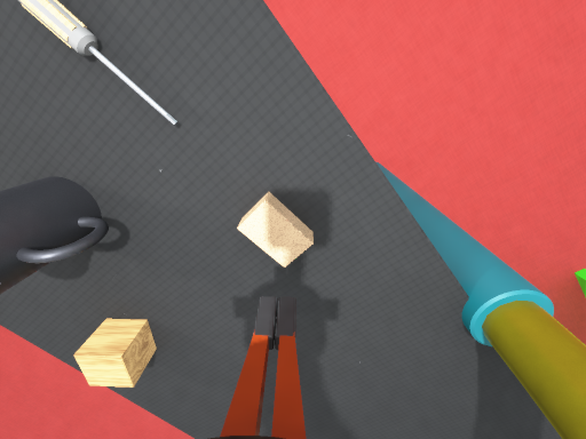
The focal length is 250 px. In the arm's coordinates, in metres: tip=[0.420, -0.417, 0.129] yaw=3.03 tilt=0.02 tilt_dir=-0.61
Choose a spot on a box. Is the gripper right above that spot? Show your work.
Box: at (276, 230)
Going straight down, the gripper lands at: (287, 227)
Offset right in the image ≈ -0.011 m
Offset up in the image ≈ -0.003 m
Image right, in the arm's axes = (cos(yaw), sin(yaw)) = (cos(3.03), sin(3.03)) = (-0.994, 0.111)
Image up, in the arm's axes = (-sin(yaw), cos(yaw)) = (-0.111, -0.994)
Move = offset right · image right + offset up · image up = -0.011 · (-0.994, 0.111) + (-0.003) · (-0.111, -0.994) = (0.011, 0.002) m
Goal = tip + move = (0.420, -0.417) + (0.011, 0.002) = (0.431, -0.415) m
Length of the move = √(0.011² + 0.002²) = 0.011 m
Lined up (within 0.02 m)? 0.011 < 0.02, so yes
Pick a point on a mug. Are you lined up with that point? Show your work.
Mug: at (45, 226)
Going straight down, the gripper lands at: (287, 227)
Offset right in the image ≈ -0.203 m
Offset up in the image ≈ 0.013 m
Image right, in the arm's axes = (cos(yaw), sin(yaw)) = (cos(3.03), sin(3.03)) = (-0.994, 0.111)
Image up, in the arm's axes = (-sin(yaw), cos(yaw)) = (-0.111, -0.994)
Move = offset right · image right + offset up · image up = -0.203 · (-0.994, 0.111) + 0.013 · (-0.111, -0.994) = (0.200, -0.035) m
Goal = tip + move = (0.420, -0.417) + (0.200, -0.035) = (0.620, -0.452) m
Length of the move = √(0.200² + (-0.035)²) = 0.203 m
Lined up (within 0.02 m)? 0.203 ≥ 0.02, so no
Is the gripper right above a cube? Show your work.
Cube: at (117, 352)
Going straight down, the gripper lands at: (287, 227)
Offset right in the image ≈ -0.195 m
Offset up in the image ≈ -0.154 m
Image right, in the arm's axes = (cos(yaw), sin(yaw)) = (cos(3.03), sin(3.03)) = (-0.994, 0.111)
Image up, in the arm's axes = (-sin(yaw), cos(yaw)) = (-0.111, -0.994)
Move = offset right · image right + offset up · image up = -0.195 · (-0.994, 0.111) + (-0.154) · (-0.111, -0.994) = (0.211, 0.131) m
Goal = tip + move = (0.420, -0.417) + (0.211, 0.131) = (0.631, -0.286) m
Length of the move = √(0.211² + 0.131²) = 0.248 m
Lined up (within 0.02 m)? 0.248 ≥ 0.02, so no
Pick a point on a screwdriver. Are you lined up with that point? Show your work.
Screwdriver: at (79, 39)
Going straight down, the gripper lands at: (287, 227)
Offset right in the image ≈ -0.156 m
Offset up in the image ≈ 0.151 m
Image right, in the arm's axes = (cos(yaw), sin(yaw)) = (cos(3.03), sin(3.03)) = (-0.994, 0.111)
Image up, in the arm's axes = (-sin(yaw), cos(yaw)) = (-0.111, -0.994)
Move = offset right · image right + offset up · image up = -0.156 · (-0.994, 0.111) + 0.151 · (-0.111, -0.994) = (0.138, -0.167) m
Goal = tip + move = (0.420, -0.417) + (0.138, -0.167) = (0.558, -0.584) m
Length of the move = √(0.138² + (-0.167)²) = 0.217 m
Lined up (within 0.02 m)? 0.217 ≥ 0.02, so no
